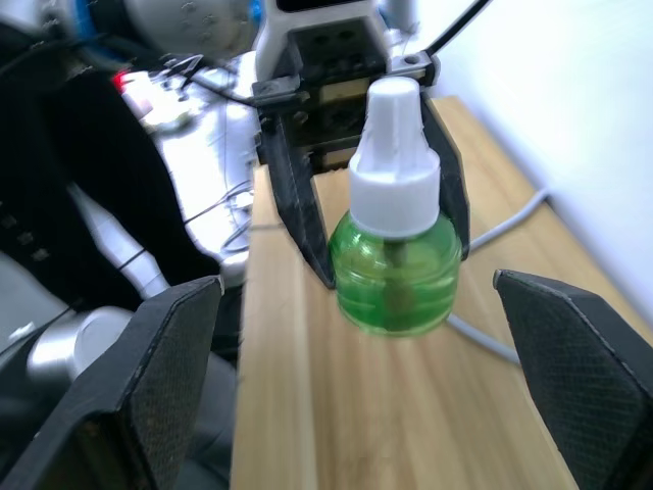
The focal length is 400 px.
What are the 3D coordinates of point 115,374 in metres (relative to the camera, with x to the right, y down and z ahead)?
(-0.032, 0.020, 0.061)

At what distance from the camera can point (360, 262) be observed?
117mm

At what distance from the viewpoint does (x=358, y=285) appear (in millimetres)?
119

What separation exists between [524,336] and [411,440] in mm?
195

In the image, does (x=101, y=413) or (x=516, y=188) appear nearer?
(x=101, y=413)

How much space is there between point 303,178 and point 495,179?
0.341 m

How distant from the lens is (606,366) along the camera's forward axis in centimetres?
6.4

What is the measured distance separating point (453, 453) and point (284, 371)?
0.128 m

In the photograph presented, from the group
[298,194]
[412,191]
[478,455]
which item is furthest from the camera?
[478,455]

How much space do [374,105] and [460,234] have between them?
0.061 meters

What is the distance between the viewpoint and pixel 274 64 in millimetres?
160

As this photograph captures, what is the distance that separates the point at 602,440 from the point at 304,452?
22.7 centimetres

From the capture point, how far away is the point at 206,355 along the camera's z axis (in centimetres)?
9.1

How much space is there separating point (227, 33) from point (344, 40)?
0.103 meters

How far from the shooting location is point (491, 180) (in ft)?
1.385

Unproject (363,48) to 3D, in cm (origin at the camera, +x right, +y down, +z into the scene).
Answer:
(1.5, -7.7, 15.4)

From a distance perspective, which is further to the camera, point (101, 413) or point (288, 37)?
point (288, 37)

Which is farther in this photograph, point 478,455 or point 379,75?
point 478,455

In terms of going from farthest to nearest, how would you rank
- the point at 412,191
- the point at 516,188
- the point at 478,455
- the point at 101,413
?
the point at 516,188, the point at 478,455, the point at 412,191, the point at 101,413

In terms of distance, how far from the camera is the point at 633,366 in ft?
0.198

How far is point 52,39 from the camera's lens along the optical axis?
243 millimetres

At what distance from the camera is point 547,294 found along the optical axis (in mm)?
81

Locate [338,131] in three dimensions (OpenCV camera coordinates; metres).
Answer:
(0.005, -0.047, 0.165)
